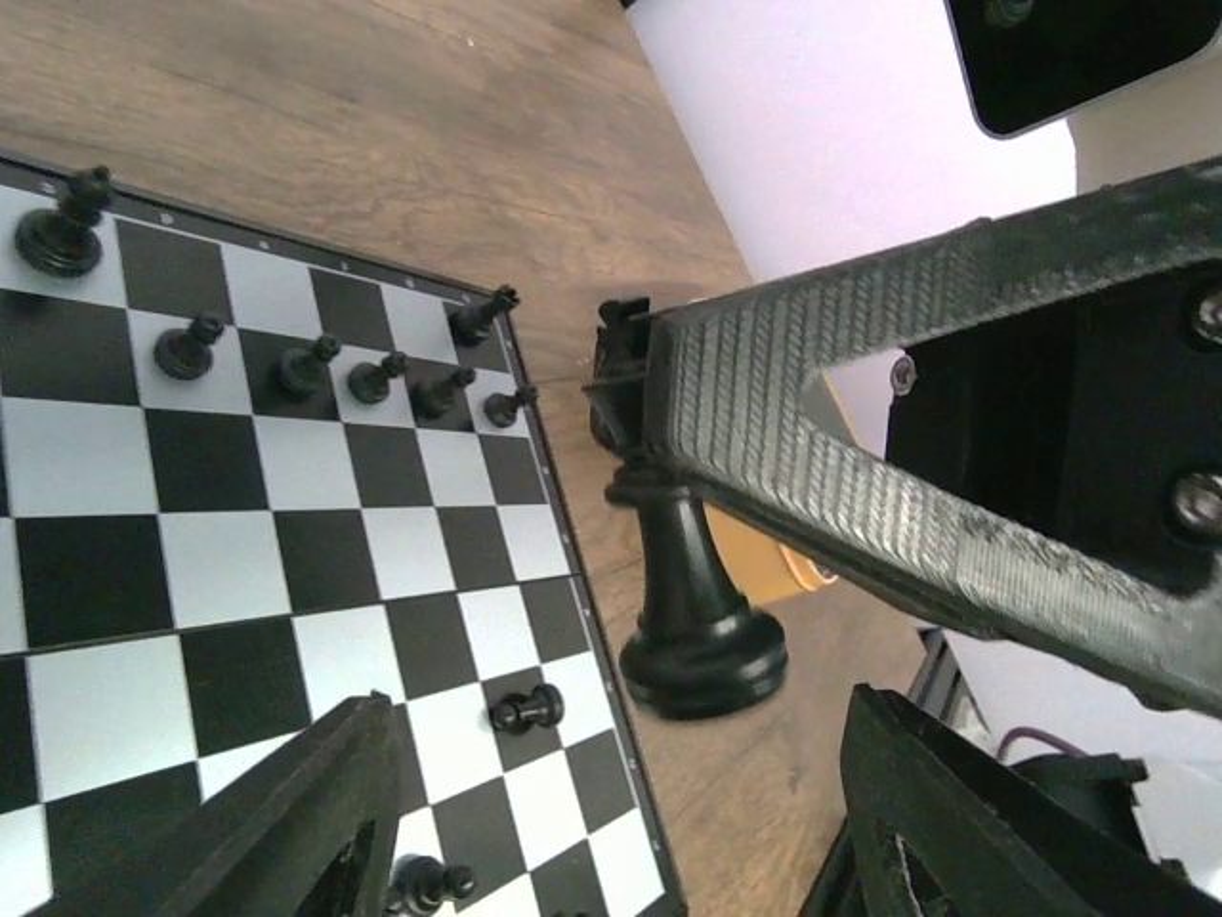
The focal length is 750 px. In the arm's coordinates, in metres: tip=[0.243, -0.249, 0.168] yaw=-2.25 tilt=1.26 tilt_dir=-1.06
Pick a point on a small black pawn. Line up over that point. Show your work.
Small black pawn: at (184, 348)
Spot straight below the gripper: (163, 865)
Error right in the image ~ -0.043 m (measured parallel to the ground, though from here the point appears right of the landing spot)
Error up in the image ~ 0.128 m
Image right, in the arm's axes = (cos(yaw), sin(yaw)) = (cos(-2.25), sin(-2.25)) = (-0.628, -0.778)
Image up, in the arm's axes = (-sin(yaw), cos(yaw)) = (0.778, -0.628)
Move = error right * image right + error up * image up = -0.043 * (-0.628, -0.778) + 0.128 * (0.778, -0.628) = (0.127, -0.047) m
Goal = tip + move = (0.243, -0.249) + (0.127, -0.047) = (0.370, -0.296) m
Distance to move = sqrt(0.127**2 + (-0.047)**2) = 0.135 m
Lined up before moving (within 0.02 m)? 0.135 >= 0.02, so no
